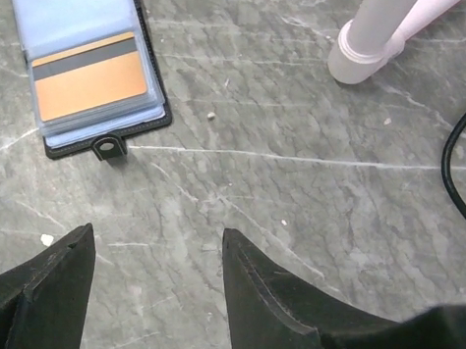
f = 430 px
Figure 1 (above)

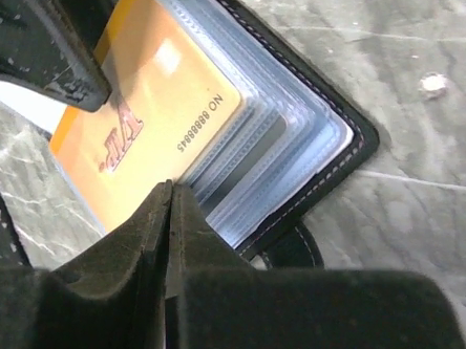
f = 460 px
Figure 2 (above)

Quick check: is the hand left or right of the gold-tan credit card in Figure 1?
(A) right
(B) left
(A) right
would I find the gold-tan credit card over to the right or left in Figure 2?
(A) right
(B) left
(B) left
